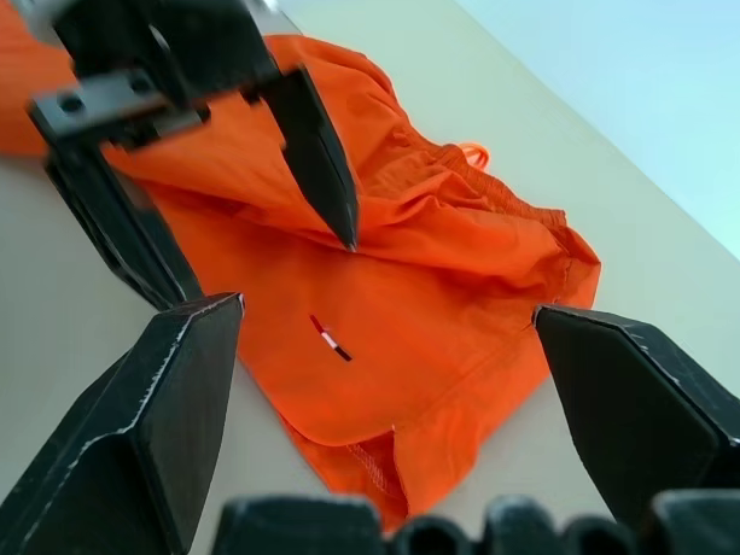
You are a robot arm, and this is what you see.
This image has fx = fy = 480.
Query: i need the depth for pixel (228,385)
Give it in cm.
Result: 9.4
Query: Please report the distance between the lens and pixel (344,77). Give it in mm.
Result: 362
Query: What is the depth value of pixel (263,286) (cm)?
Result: 28.3
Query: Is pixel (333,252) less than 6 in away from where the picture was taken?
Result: nope
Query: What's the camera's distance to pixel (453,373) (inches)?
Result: 11.1
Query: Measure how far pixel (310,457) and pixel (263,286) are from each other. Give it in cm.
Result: 10.2
